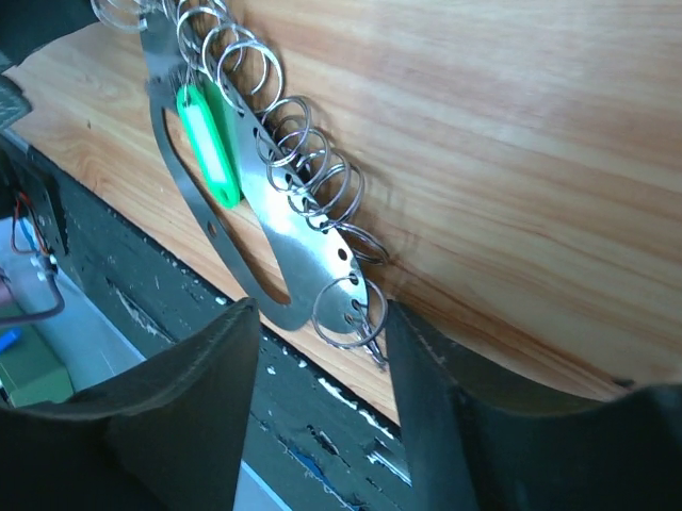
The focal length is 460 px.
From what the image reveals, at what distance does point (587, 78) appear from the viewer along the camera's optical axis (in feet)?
0.296

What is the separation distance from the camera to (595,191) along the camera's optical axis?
0.097 m

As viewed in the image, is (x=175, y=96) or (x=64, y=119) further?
(x=64, y=119)

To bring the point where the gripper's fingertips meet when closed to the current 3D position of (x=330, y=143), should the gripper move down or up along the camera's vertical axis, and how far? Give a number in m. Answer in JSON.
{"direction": "up", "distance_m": 0.052}

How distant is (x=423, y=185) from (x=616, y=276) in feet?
0.167

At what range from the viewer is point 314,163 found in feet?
0.483

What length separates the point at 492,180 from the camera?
0.111 metres

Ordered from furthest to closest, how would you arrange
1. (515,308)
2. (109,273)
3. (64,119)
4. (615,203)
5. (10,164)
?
(10,164), (109,273), (64,119), (515,308), (615,203)

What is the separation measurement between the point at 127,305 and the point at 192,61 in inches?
8.41

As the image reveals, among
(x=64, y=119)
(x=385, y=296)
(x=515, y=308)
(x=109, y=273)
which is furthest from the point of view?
(x=109, y=273)

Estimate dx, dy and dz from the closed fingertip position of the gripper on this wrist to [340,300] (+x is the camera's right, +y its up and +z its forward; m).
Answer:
(0.009, 0.001, 0.013)

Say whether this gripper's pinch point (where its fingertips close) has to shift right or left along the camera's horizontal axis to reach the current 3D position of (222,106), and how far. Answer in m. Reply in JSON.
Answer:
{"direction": "left", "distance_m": 0.033}

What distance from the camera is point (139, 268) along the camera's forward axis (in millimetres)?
294

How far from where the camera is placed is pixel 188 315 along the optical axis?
268mm

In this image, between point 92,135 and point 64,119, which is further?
point 64,119

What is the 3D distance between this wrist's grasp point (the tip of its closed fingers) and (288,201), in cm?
3.8

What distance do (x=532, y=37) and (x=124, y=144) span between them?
21.6 centimetres

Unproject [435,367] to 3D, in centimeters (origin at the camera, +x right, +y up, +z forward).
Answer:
(1.8, -2.1, 8.6)

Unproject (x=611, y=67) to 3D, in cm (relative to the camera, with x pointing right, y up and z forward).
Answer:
(5.1, 3.6, 8.7)

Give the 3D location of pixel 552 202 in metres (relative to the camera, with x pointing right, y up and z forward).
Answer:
(0.048, 0.012, 0.104)

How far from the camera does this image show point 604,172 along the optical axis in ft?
0.310

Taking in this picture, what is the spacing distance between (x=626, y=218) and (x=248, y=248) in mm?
142

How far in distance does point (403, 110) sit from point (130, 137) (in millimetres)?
171

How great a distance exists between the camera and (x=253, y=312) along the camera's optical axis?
0.129 metres

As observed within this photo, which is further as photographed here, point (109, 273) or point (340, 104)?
point (109, 273)

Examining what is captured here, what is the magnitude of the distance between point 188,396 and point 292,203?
0.094 meters

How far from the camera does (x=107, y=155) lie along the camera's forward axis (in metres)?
0.263
